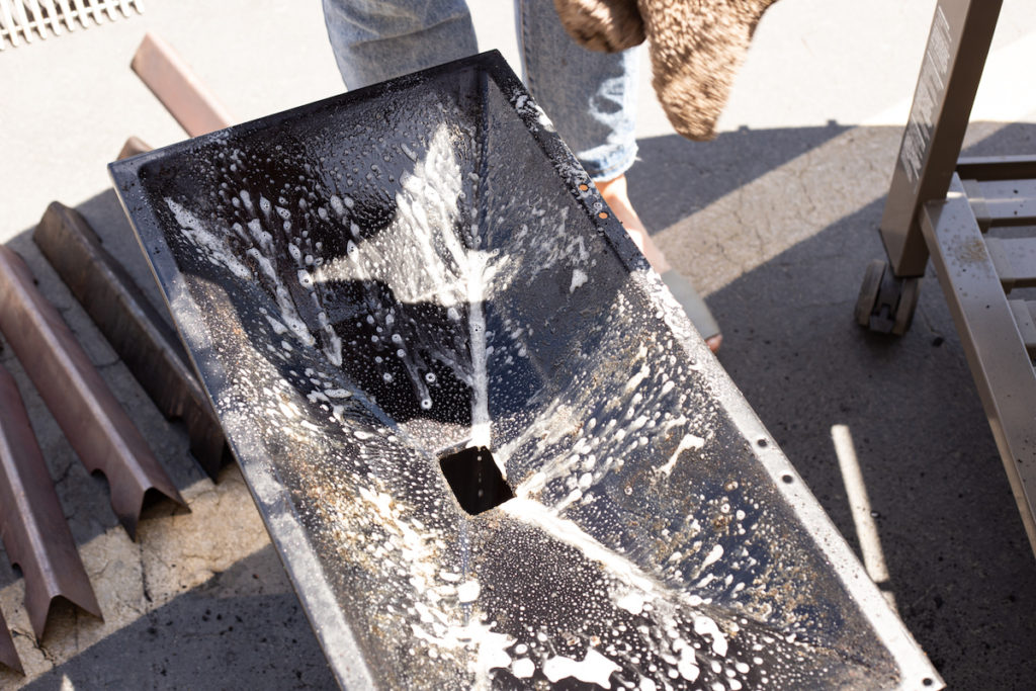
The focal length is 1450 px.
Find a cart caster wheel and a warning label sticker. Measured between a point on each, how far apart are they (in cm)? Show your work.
Cart caster wheel: at (886, 299), depth ~ 154.8 cm
Warning label sticker: at (926, 97), depth ~ 143.2 cm
Gap across the image ~ 19.6 cm
Depth gap = 154.8 - 143.2 = 11.6 cm
Distance = sqrt(gap across the image**2 + depth gap**2) = sqrt(19.6**2 + 11.6**2) = 22.8 cm
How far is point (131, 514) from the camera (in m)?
1.430
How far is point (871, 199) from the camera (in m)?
1.723
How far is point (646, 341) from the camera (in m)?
1.148
